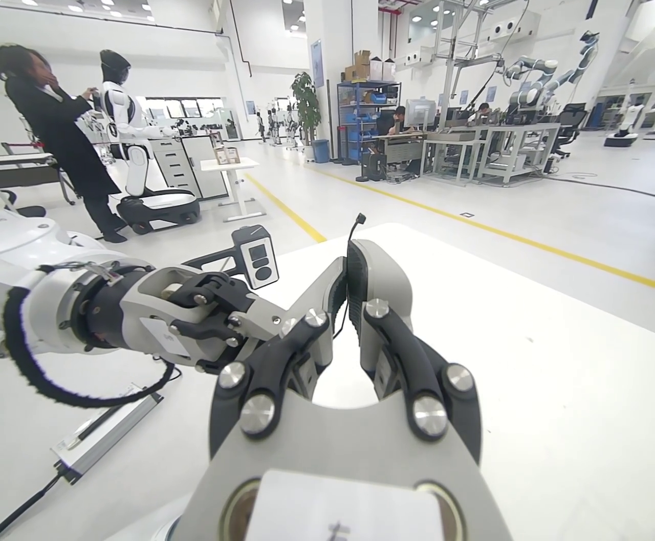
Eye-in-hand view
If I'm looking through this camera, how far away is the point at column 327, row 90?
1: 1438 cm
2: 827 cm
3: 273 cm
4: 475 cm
4

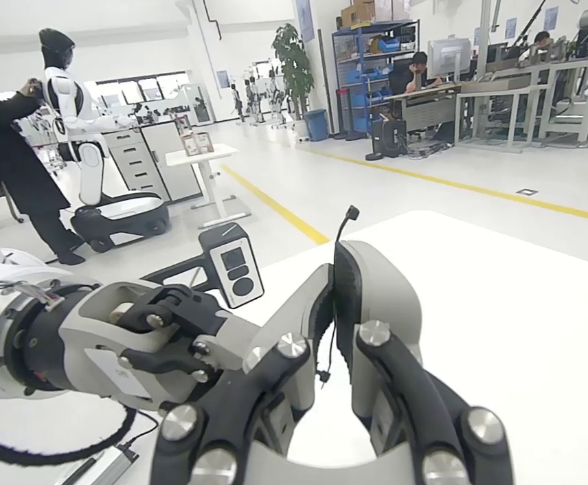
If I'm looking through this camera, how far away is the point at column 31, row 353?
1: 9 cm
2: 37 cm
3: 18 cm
3

